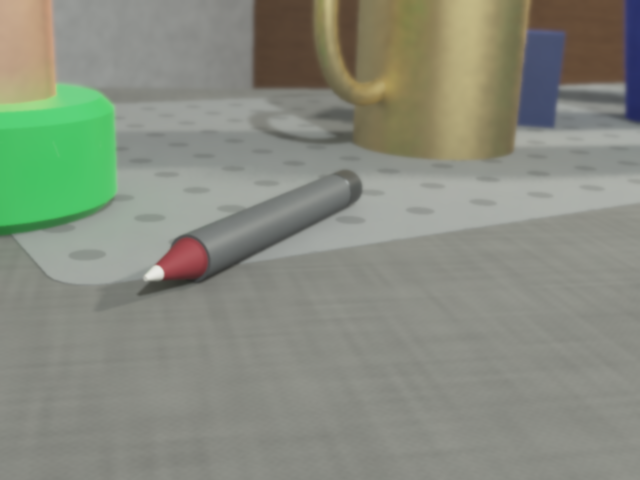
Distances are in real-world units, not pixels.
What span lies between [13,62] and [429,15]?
180 millimetres

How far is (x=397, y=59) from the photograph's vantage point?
1.195 ft

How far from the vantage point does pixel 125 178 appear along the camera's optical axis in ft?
1.027

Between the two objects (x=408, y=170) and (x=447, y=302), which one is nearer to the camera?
(x=447, y=302)

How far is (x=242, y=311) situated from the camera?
19.0cm

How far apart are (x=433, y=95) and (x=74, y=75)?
331.9cm

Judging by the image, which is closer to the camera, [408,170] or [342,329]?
[342,329]

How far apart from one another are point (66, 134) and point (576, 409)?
16.1cm

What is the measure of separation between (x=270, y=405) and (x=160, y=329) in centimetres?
4.1

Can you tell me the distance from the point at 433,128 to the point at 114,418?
0.828 feet

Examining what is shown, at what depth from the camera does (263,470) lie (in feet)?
0.420

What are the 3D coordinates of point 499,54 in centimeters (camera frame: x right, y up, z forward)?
(7.8, 8.0, 36.3)

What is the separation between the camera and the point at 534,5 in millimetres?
3100

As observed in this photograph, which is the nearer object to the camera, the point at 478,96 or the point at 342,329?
the point at 342,329

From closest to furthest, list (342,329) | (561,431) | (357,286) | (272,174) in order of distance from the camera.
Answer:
(561,431), (342,329), (357,286), (272,174)

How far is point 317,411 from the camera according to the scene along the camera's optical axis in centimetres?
14.6

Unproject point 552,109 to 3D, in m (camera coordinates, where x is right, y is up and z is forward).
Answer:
(0.130, 0.073, 0.467)

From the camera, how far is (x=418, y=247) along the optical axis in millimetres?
243

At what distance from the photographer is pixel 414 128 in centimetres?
36.8

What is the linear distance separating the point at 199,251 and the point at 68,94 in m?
0.099

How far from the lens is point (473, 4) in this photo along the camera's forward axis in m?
0.351

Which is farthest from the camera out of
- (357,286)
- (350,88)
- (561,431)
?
(350,88)

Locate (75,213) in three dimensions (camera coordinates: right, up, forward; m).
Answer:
(-0.073, 0.008, 0.249)
